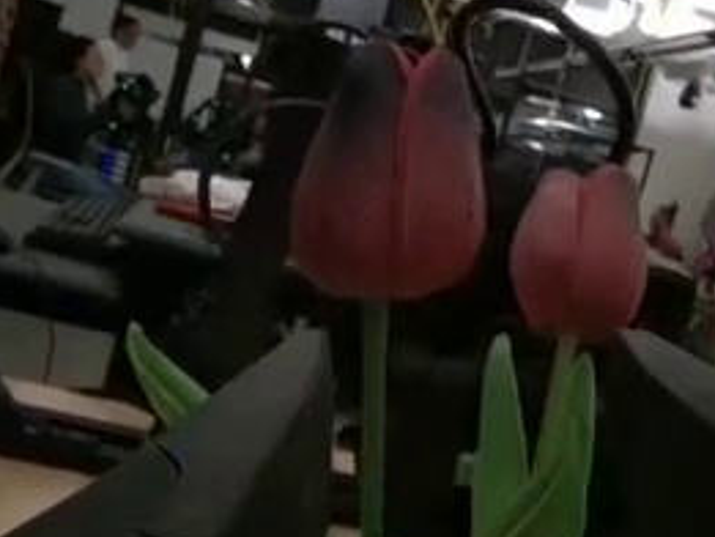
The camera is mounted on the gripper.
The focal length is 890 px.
**Question:** Could you tell me how far apart pixel (686, 146) and pixel (17, 513) really are in metres? Digits only.
**Answer:** 5.28

**Question:** Could you tell me how far apart pixel (94, 384) and pixel (631, 6) really are in metres? Digits only.
**Answer:** 4.90

**Question:** Could you tell me how far apart pixel (6, 253) and pixel (661, 64) really are in metres? Digits only.
**Answer:** 4.98

**Question:** What's the camera's distance to pixel (67, 20) in metres? Digits only.
**Answer:** 5.21

**Question:** Work out whether pixel (661, 64) or pixel (94, 384) is the more distant one.
**Answer:** pixel (661, 64)

